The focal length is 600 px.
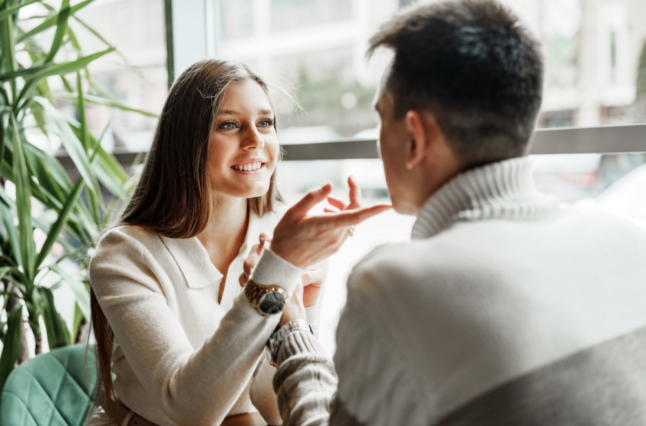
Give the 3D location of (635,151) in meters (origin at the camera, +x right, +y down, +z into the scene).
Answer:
(0.76, -0.15, 1.46)

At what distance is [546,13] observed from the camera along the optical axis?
1748mm

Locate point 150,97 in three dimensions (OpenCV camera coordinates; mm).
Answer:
(-821, -550, 2875)

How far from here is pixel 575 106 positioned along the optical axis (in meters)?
1.68

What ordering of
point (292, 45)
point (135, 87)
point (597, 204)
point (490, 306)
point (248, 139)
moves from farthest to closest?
1. point (135, 87)
2. point (292, 45)
3. point (597, 204)
4. point (248, 139)
5. point (490, 306)

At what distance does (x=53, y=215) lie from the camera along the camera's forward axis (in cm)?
202

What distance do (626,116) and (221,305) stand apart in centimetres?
116

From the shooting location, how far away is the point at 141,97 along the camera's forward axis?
2.92 metres

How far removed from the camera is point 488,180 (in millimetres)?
826

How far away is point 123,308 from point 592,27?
1.44 m

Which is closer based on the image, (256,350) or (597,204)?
(256,350)

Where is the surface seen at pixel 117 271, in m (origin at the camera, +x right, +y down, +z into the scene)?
(-0.45, 0.13, 1.33)

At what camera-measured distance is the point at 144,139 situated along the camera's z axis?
2.85 meters

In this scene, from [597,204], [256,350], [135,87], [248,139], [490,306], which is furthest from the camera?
[135,87]

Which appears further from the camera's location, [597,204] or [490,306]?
[597,204]

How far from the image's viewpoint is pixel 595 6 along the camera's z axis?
1.67 metres

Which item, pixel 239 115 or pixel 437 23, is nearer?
pixel 437 23

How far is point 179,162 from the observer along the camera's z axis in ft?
4.69

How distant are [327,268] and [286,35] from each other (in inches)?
43.3

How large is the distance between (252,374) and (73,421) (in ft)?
2.24

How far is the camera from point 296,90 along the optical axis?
171 centimetres

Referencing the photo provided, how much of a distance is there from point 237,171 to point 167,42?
1196mm

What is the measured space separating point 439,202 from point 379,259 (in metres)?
0.15
